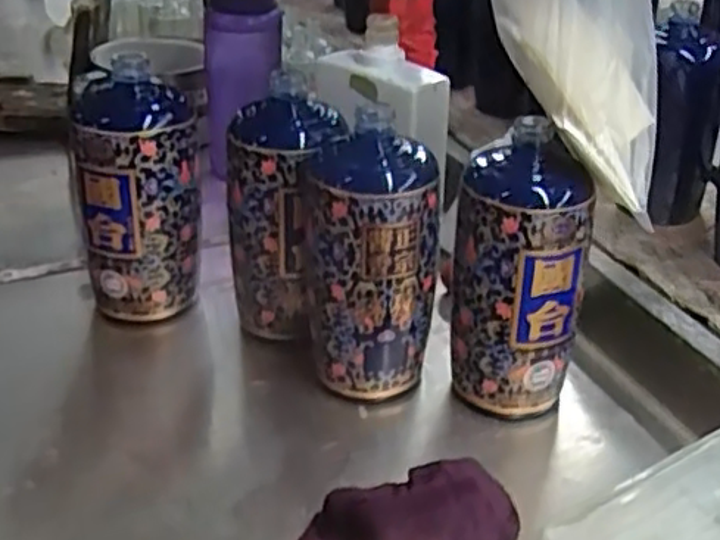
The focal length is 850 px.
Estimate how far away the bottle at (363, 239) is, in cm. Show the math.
Edges: (370, 109), (370, 404)
Actual size ≈ 18.9 cm
Size in the image = 404 - 109 = 295 px
Distance from the camera = focal length × actual size / size in the image = 850 × 18.9 / 295 = 54.5 cm
